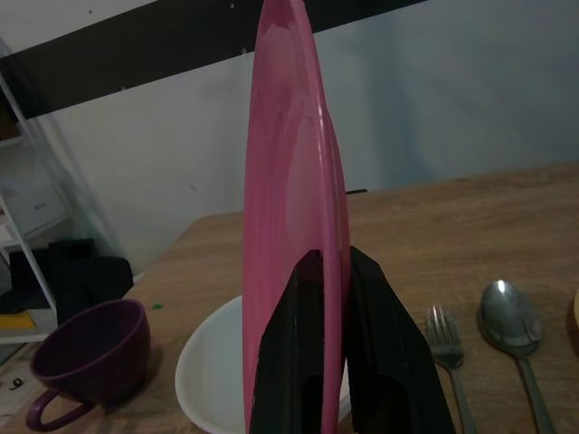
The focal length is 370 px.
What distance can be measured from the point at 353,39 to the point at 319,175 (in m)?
1.029

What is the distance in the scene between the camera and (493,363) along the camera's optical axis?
0.251m

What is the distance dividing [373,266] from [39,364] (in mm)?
321

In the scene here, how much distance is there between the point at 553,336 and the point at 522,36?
35.64 inches

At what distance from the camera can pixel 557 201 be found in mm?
429

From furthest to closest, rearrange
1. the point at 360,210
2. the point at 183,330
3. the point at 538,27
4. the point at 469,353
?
the point at 538,27 > the point at 360,210 > the point at 183,330 > the point at 469,353

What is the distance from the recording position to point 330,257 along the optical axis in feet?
0.228

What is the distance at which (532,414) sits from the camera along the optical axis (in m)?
0.215

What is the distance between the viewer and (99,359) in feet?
0.891

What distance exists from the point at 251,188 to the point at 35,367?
23.8 centimetres

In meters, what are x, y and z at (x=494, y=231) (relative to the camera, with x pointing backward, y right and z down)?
(-0.405, 0.228, 0.023)

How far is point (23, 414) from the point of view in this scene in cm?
32.3

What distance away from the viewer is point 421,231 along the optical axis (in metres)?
0.445

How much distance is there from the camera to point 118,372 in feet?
0.934

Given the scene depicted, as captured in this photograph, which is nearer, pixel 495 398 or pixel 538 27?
pixel 495 398

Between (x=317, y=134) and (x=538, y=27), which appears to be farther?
(x=538, y=27)

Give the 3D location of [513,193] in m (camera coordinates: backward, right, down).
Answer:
(-0.474, 0.292, -0.023)
